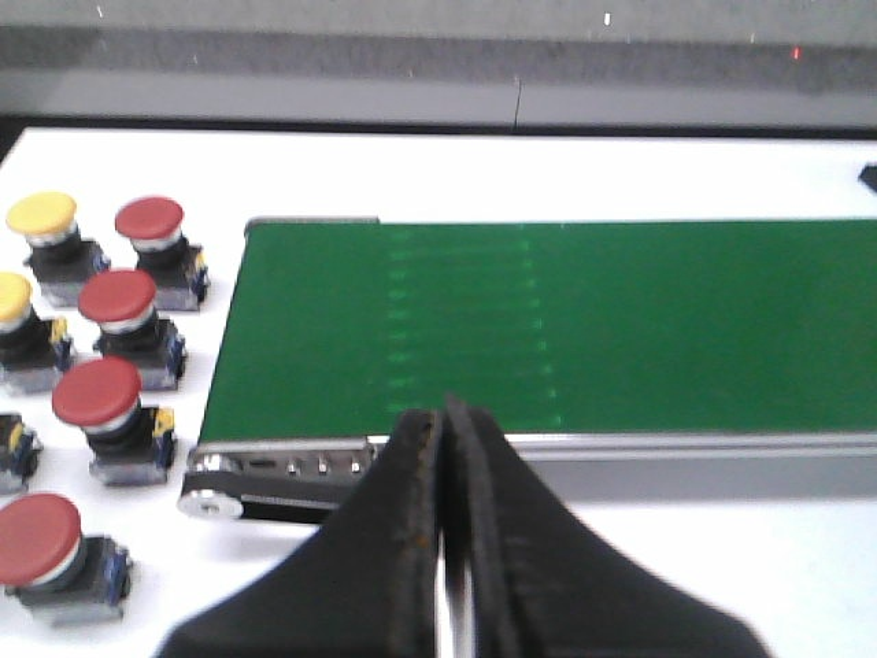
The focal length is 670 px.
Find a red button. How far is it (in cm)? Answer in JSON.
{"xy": [41, 528], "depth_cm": 26.7}
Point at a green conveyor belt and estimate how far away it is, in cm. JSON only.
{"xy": [668, 325], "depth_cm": 35.1}
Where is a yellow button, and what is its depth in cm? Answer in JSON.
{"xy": [44, 213], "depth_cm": 38.5}
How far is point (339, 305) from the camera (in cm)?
35.5
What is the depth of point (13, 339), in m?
0.353
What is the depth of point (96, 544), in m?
0.297
